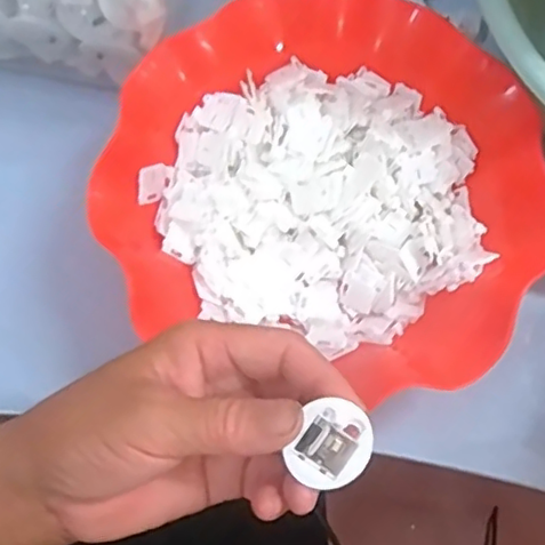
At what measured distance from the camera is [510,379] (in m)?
0.38

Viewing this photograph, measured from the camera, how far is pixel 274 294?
0.38 m

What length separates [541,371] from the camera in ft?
1.24

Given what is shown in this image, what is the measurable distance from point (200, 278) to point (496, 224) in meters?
0.16

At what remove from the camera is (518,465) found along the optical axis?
0.36m

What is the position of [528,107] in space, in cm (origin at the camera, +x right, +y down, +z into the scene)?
(13.3, -8.5, 35.3)

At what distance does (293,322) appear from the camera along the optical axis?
0.37m

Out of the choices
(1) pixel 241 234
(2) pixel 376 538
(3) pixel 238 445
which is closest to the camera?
(3) pixel 238 445

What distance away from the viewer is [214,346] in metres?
0.27

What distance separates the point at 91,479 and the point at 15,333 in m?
0.19

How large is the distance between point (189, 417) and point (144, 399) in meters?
0.02

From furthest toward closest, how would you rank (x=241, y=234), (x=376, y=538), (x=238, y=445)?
(x=376, y=538), (x=241, y=234), (x=238, y=445)

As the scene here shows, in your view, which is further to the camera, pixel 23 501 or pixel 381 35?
pixel 381 35

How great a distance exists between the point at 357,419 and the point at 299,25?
243 millimetres

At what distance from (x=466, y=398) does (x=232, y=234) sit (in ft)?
0.52

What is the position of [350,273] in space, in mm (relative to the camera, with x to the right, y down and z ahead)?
(43, 1, 380)

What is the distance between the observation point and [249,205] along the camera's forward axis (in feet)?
1.23

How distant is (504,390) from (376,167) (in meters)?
0.14

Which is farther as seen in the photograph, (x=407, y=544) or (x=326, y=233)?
(x=407, y=544)

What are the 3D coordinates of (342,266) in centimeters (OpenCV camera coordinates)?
(3.9, -0.3, 38.5)

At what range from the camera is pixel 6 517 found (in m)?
0.26

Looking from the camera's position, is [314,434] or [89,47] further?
[89,47]

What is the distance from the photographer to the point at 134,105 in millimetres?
368
